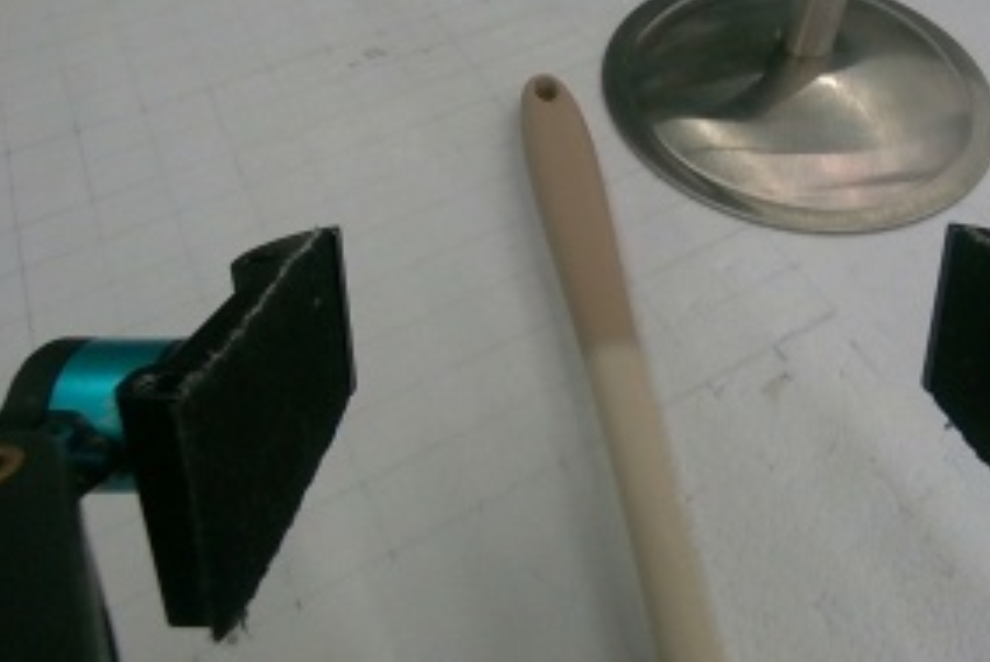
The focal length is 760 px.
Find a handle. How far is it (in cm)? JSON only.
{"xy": [568, 180], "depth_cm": 23.8}
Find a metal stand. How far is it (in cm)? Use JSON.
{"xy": [809, 113], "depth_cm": 27.2}
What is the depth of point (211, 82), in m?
0.294
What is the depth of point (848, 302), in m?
0.231
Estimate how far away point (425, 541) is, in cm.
18.7
